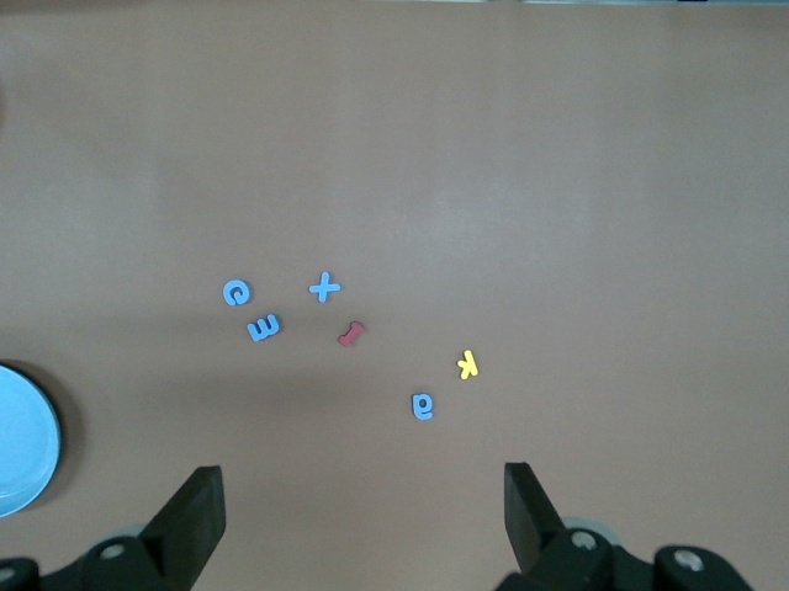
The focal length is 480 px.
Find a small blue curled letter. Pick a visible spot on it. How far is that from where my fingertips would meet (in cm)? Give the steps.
Where the fingertips would meet: pixel (365, 471), depth ≈ 16.4 cm
Small blue curled letter: pixel (266, 326), depth ≈ 59.3 cm
Forward = object depth − fingertip depth = 59.3 − 16.4 = 42.9 cm
Right of the fingertips ≈ -15.1 cm
Down from the fingertips ≈ -2.3 cm
Total distance = √(forward² + right² + down²) = √(42.9² + (-15.1)² + (-2.3)²) = 45.5 cm
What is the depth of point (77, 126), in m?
0.577
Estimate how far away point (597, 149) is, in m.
0.591
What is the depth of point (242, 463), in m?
0.609
